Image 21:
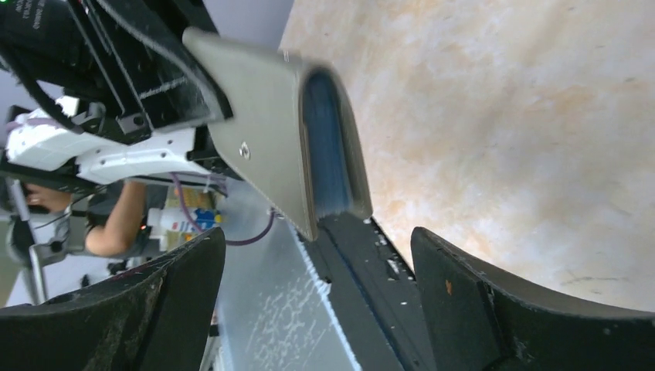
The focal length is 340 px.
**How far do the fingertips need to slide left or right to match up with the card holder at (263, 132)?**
Left 23 mm.

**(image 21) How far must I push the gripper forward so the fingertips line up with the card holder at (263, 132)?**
28 mm.

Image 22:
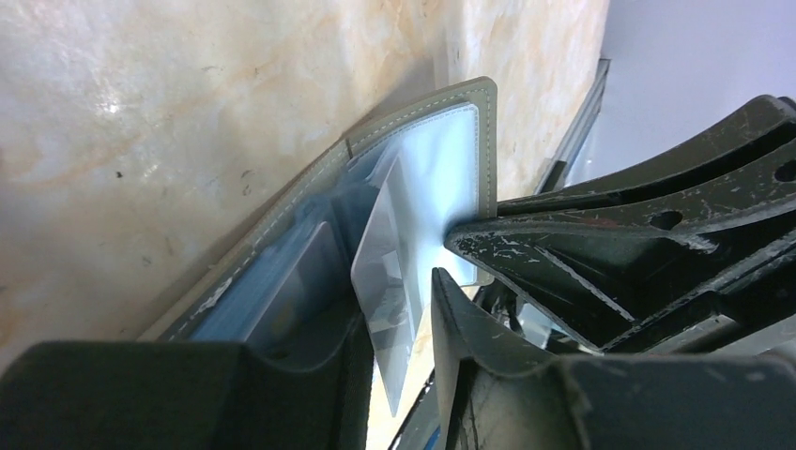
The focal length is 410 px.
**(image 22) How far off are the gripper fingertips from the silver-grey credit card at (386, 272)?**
23 mm.

